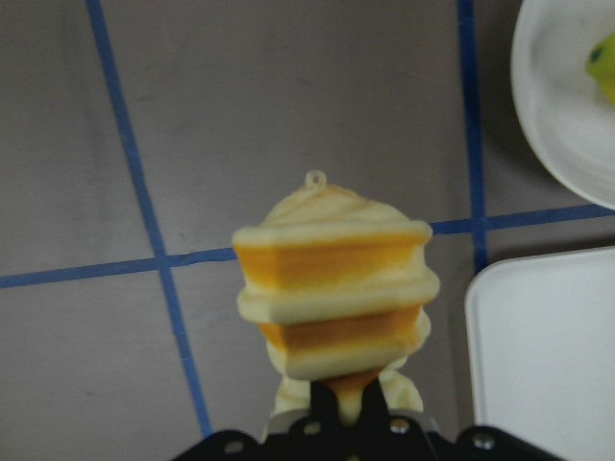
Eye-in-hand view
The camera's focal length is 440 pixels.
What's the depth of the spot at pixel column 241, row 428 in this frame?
38.5 cm

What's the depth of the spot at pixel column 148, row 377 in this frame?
37.6 cm

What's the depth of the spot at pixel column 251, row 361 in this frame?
36.5 cm

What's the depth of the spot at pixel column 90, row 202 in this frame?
33.4 cm

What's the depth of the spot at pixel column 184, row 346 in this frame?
36.5 cm

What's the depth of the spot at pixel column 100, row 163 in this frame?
32.5 cm

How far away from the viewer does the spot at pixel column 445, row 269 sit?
33.2 cm

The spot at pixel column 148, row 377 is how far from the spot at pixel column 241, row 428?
9.1 cm

